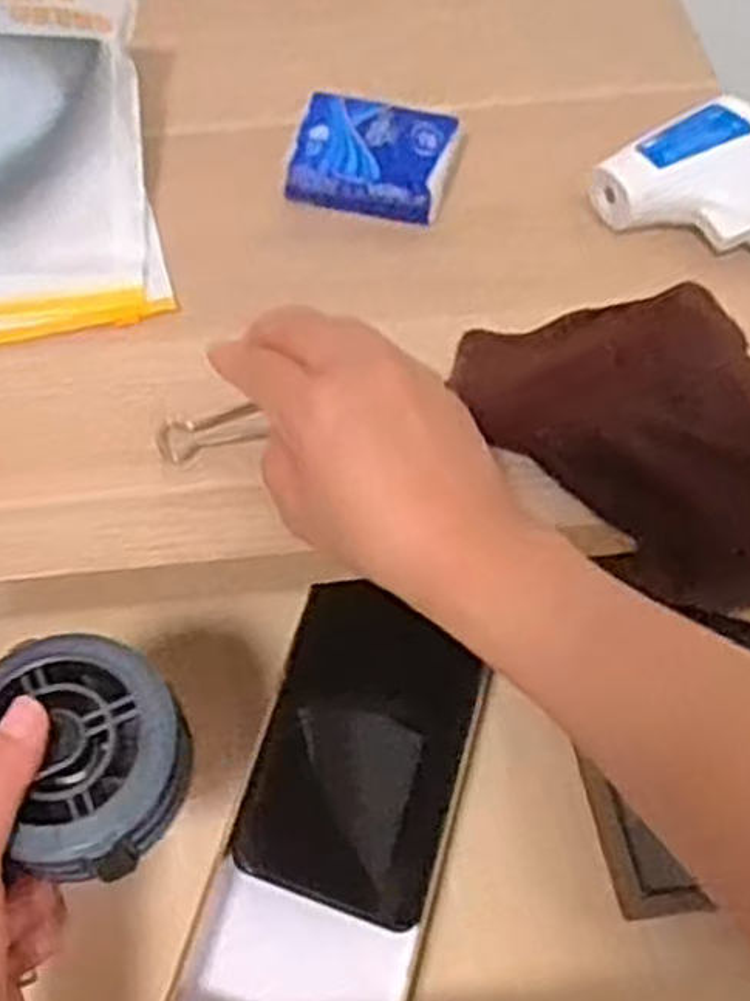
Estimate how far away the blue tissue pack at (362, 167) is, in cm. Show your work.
Opposite edges: (292, 141), (450, 174)
True span: about 7.8 cm
Apparent span = sqrt((450 - 292)^2 + (174 - 141)^2) = 161 px
Focal length: about 1140 px
Distance from the camera = focal length * true span / apparent span = 1140 * 7.8 / 161 = 55.2 cm
